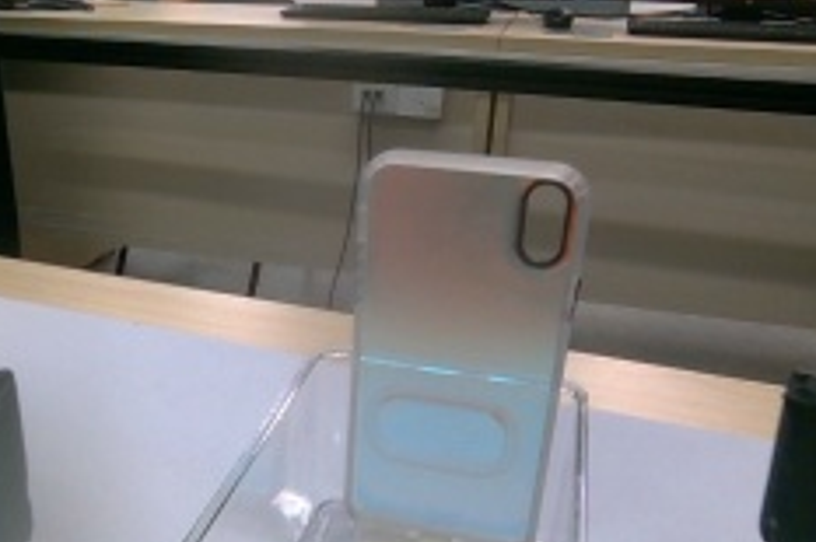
> Please work out how wide the frosted phone case is. Roughly is fine.
Side to side, the width of the frosted phone case is about 71 mm.
> Find the depth of the frosted phone case. Roughly is fine.
The frosted phone case appears at a camera distance of 249 mm.
